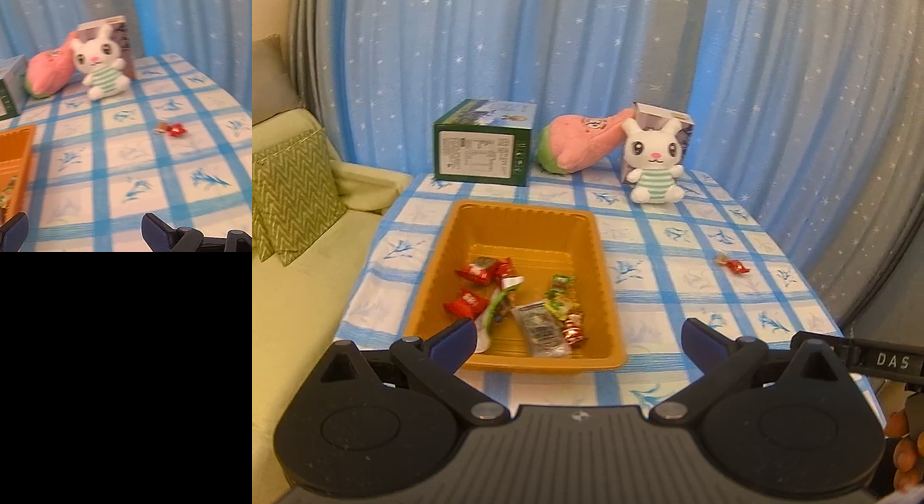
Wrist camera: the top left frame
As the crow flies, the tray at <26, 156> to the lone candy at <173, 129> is 27.8 cm.
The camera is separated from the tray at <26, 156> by 38.6 cm.
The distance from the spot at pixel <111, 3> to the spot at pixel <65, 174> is 60.7 cm.
